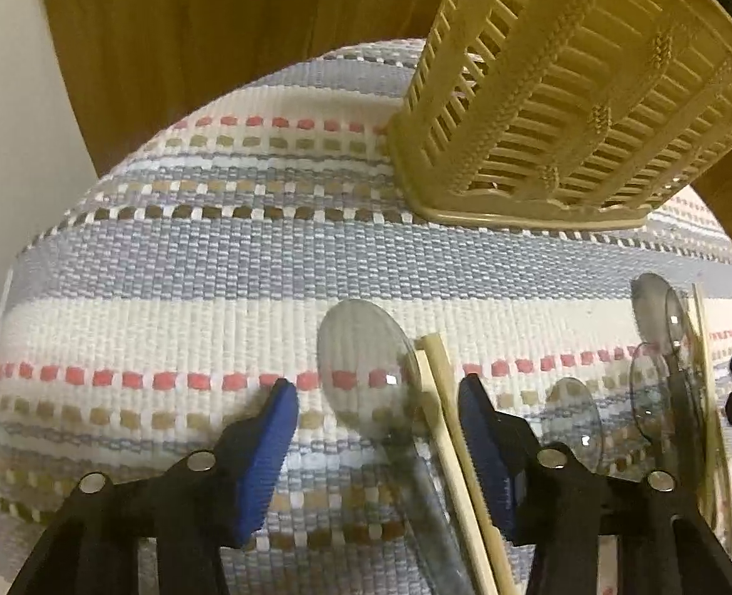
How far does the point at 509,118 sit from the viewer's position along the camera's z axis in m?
0.12

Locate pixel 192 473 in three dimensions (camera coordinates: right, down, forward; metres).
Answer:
(-0.040, 0.040, 0.075)

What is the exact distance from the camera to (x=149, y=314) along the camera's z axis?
12.8 cm

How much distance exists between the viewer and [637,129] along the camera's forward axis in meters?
0.12

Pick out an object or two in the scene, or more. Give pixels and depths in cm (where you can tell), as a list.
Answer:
- clear plastic spoon [362, 365]
- striped woven mat [192, 265]: 13.9 cm
- wooden cabinet [180, 44]: 27.4 cm
- thin stick [706, 377]: 17.0 cm
- beige slatted utensil basket [587, 83]: 9.7 cm

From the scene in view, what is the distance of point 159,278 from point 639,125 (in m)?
0.20

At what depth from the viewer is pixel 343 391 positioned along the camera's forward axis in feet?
0.44

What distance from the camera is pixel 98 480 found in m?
0.07

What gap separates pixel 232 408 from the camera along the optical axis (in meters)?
0.12

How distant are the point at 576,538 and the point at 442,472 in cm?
8.3

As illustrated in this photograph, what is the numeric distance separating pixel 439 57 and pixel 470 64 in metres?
0.03

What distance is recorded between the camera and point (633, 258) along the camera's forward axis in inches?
7.85

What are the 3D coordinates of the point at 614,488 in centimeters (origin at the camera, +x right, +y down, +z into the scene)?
(5.3, 4.2, 6.3)

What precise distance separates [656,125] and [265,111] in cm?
18.4

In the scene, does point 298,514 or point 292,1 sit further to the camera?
point 292,1

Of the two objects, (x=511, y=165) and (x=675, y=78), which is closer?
(x=675, y=78)

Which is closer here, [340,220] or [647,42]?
[647,42]

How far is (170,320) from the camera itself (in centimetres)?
12.9
